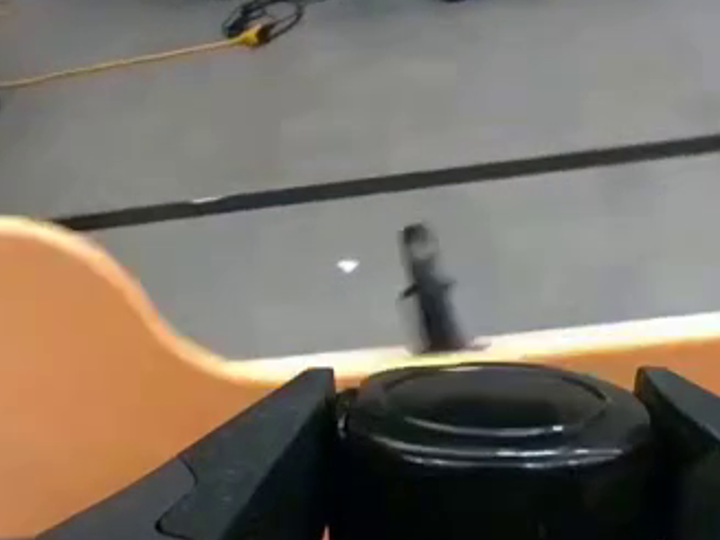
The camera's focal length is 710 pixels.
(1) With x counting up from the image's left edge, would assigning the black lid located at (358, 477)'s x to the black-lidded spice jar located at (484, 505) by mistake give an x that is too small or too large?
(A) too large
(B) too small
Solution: (B)
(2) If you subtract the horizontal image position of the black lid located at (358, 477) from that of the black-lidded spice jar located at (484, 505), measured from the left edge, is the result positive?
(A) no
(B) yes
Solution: (B)
